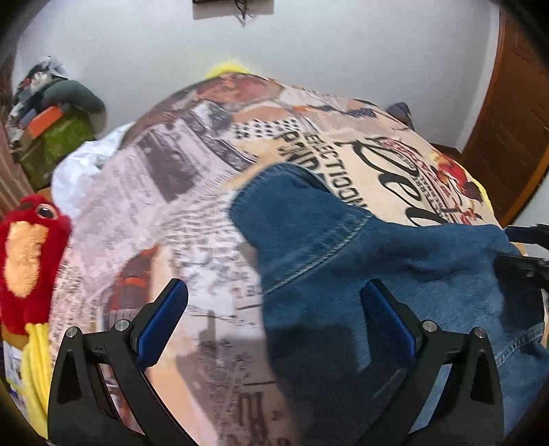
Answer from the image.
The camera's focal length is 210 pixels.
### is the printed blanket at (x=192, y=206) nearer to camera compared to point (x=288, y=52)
Yes.

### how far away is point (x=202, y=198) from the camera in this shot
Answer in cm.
Somewhere near 26.5cm.

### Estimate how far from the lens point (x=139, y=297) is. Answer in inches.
6.7in from the camera.

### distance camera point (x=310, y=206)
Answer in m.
Estimated at 0.128m.

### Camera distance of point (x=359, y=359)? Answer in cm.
Around 9.1cm.

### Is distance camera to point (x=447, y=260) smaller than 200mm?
Yes.

